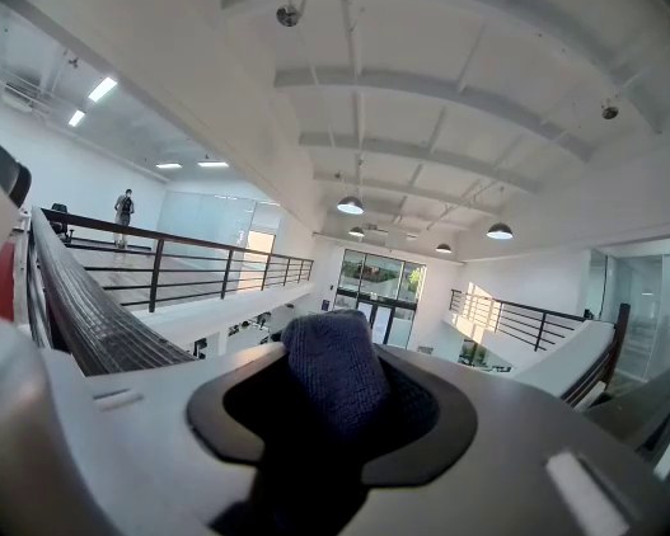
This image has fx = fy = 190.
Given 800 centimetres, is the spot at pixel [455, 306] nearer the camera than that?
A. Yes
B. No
A
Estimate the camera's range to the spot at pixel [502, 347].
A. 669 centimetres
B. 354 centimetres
B
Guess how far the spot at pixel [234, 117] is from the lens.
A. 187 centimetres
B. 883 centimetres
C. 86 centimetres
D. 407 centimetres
A
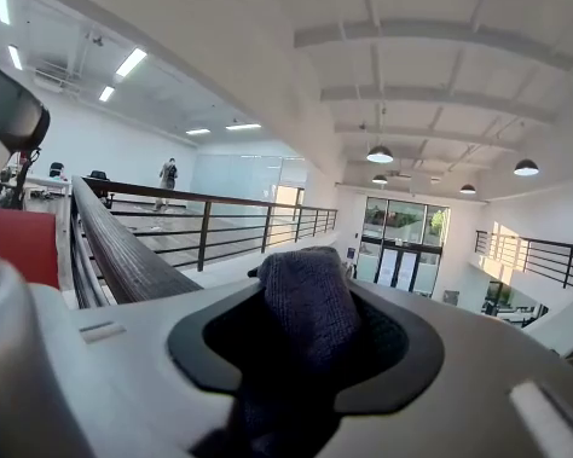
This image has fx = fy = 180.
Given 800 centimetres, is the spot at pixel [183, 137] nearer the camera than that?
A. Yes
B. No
A
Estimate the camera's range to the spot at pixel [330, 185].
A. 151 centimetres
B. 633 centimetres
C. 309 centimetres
B
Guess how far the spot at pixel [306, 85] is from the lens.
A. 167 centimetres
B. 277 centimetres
B
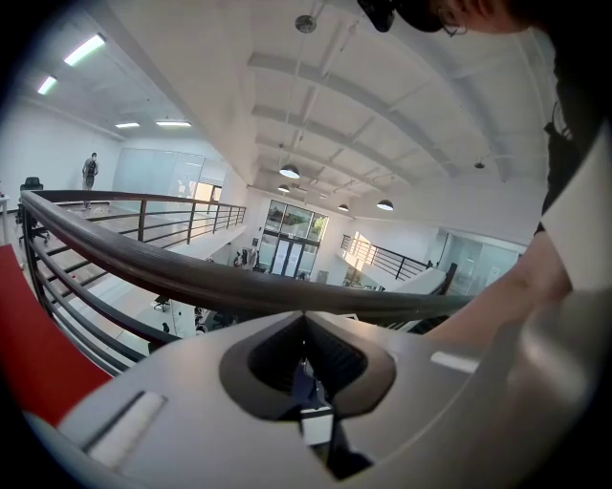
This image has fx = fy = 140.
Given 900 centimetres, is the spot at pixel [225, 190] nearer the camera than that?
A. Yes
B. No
A
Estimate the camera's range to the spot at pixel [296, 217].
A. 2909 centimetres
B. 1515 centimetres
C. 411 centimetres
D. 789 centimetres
D
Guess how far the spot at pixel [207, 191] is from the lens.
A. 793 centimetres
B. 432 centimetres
B
